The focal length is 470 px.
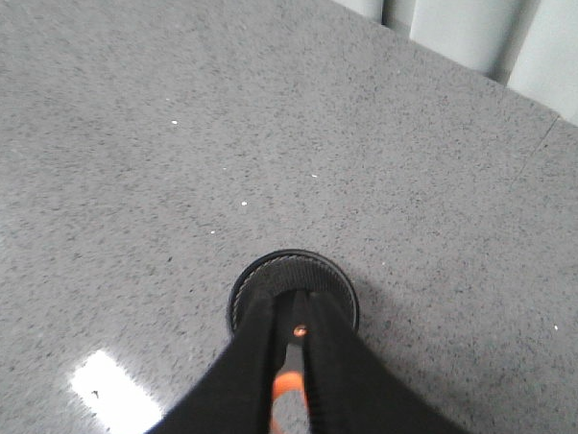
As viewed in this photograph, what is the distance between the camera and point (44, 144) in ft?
1.666

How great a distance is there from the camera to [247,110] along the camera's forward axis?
50.5cm

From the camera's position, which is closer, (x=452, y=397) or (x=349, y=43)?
(x=452, y=397)

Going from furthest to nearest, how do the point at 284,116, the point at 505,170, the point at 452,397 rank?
the point at 284,116 → the point at 505,170 → the point at 452,397

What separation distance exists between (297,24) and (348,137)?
0.169m

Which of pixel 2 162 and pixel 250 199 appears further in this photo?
pixel 2 162

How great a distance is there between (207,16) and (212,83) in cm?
10.2

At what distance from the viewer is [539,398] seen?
1.207ft

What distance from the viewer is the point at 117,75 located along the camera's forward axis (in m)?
0.542

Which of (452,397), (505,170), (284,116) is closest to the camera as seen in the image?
(452,397)

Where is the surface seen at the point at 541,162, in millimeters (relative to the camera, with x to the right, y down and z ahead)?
(243, -52, 451)

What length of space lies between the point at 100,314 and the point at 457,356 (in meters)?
0.307

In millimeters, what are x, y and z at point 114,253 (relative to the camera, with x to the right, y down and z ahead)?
(-164, 34, 446)

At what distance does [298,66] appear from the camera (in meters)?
0.525

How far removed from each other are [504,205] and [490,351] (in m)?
0.135

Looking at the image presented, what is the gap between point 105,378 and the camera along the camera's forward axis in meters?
0.399

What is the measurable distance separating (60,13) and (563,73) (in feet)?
1.895

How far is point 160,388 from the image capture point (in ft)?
1.288

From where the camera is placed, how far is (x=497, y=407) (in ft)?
1.206

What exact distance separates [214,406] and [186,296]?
365 mm

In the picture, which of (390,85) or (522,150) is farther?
(390,85)

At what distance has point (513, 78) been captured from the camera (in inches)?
19.29

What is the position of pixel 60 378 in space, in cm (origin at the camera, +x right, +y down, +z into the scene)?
(-19.0, 13.5, 40.1)
